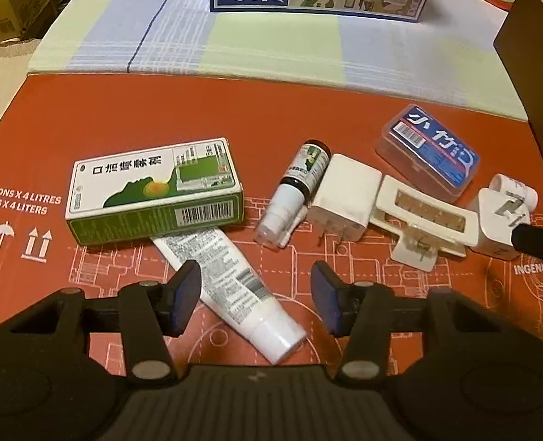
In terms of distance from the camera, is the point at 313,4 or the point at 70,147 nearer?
the point at 70,147

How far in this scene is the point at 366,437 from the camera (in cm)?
4.8

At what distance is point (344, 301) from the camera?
0.354 feet

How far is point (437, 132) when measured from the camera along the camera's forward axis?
0.900 ft

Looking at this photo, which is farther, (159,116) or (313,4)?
(313,4)

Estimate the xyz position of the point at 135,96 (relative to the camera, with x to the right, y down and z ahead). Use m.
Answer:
(-0.125, -0.113, 0.299)

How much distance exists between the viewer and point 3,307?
199 millimetres

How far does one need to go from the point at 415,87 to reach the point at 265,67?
160mm

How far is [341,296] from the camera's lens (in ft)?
0.358

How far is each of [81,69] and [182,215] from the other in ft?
0.728

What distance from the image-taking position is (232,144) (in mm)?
285

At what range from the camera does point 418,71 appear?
0.354 metres

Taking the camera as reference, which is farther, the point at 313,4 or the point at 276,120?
the point at 313,4

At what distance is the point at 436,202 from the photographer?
0.805 feet

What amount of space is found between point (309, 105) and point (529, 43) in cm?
31.6

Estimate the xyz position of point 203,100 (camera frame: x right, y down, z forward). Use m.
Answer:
(-0.061, -0.106, 0.303)

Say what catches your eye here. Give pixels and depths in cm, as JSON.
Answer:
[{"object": "spray bottle", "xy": [296, 188], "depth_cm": 24.6}, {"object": "blue-labelled case", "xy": [430, 155], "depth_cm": 26.3}, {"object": "red mat", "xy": [315, 116], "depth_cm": 30.6}, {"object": "cream clip", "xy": [425, 222], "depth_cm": 23.7}, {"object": "green box", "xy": [157, 191], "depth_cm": 21.4}, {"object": "white charger", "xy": [344, 198], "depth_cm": 24.2}]

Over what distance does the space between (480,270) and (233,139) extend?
23.1 cm
